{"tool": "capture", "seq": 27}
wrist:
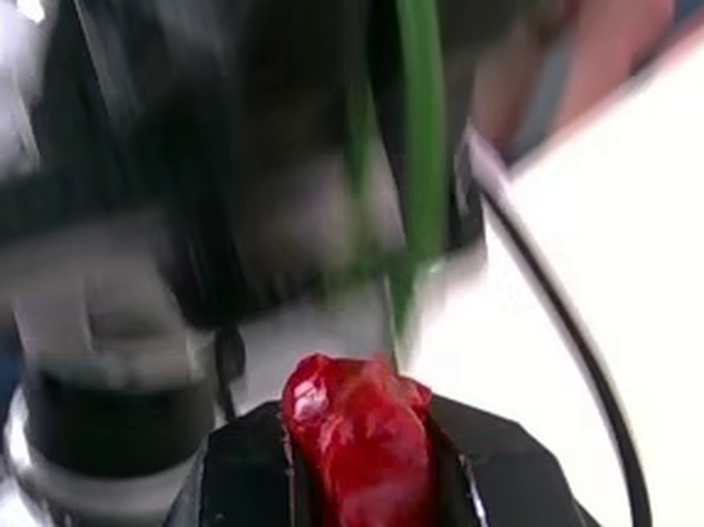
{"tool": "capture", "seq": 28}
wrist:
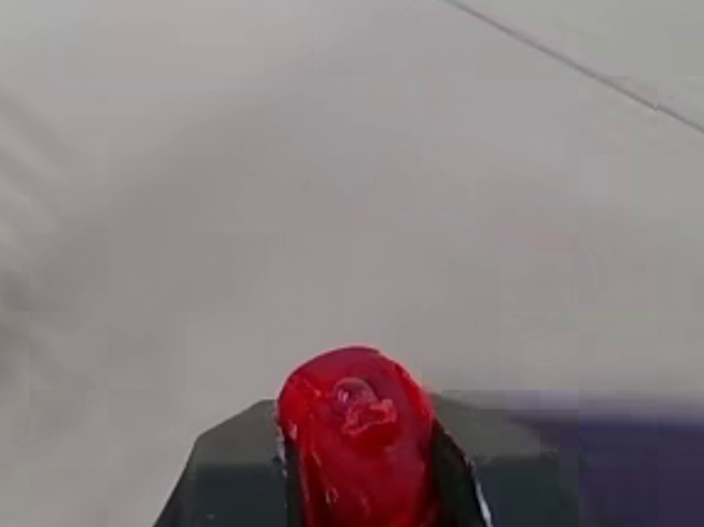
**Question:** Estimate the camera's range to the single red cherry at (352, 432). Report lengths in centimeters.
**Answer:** 8.1 centimetres

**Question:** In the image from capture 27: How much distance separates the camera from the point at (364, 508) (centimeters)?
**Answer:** 7.2 centimetres

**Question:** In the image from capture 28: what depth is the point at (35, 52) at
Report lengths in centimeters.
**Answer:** 35.5 centimetres

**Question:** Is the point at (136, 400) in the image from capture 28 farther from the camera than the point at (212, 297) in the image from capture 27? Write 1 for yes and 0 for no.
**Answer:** 1

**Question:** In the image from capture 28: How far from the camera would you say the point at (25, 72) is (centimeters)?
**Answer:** 34.9 centimetres

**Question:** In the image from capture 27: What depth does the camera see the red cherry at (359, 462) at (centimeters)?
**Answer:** 7.4 centimetres

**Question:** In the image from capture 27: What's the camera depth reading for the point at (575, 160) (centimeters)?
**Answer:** 65.0 centimetres

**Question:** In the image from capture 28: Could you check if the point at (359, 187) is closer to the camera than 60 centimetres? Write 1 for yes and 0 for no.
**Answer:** 1

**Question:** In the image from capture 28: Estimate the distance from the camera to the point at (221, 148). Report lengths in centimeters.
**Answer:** 31.2 centimetres

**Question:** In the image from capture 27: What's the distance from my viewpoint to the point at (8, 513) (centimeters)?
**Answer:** 29.2 centimetres

